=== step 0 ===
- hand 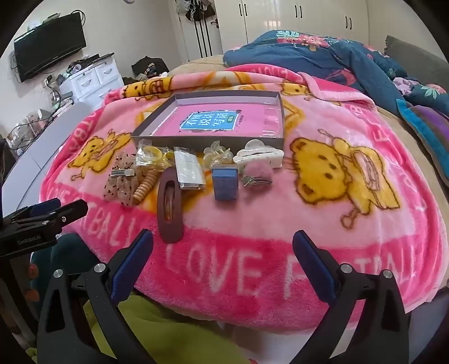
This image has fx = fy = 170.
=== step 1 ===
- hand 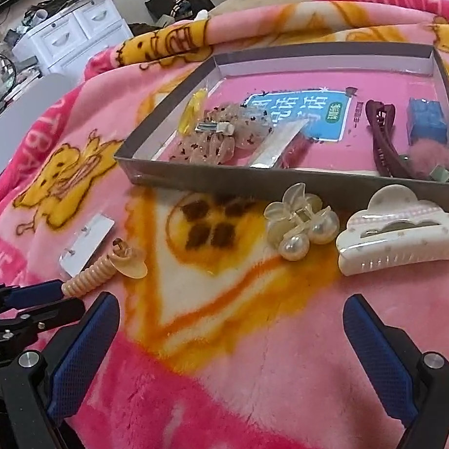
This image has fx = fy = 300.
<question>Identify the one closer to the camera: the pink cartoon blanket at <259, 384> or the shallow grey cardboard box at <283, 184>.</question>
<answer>the pink cartoon blanket</answer>
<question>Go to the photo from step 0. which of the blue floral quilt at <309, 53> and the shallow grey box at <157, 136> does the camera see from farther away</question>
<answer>the blue floral quilt</answer>
